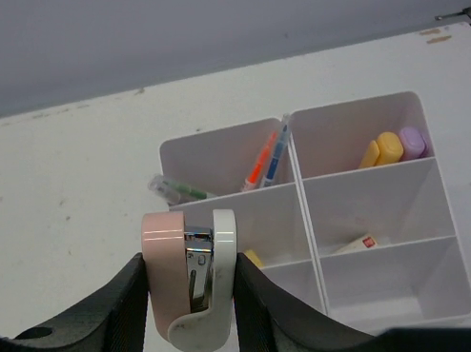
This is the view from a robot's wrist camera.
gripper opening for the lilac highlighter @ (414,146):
0.6 inches.
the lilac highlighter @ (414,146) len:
1.0 inches.
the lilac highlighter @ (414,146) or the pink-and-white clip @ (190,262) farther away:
The lilac highlighter.
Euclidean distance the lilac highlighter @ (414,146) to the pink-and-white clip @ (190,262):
8.0 inches.
